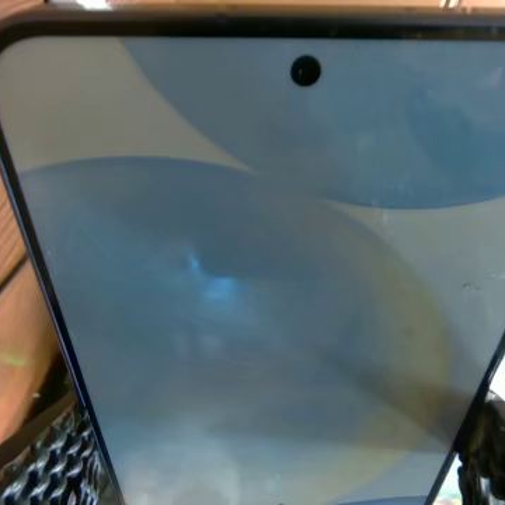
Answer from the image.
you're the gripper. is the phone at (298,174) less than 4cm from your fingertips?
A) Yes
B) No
B) No
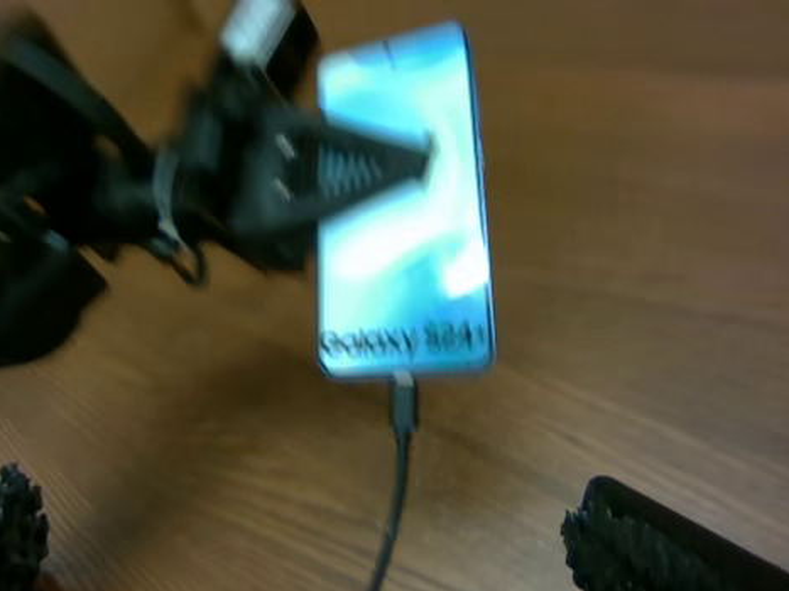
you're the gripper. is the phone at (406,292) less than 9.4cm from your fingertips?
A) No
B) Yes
A) No
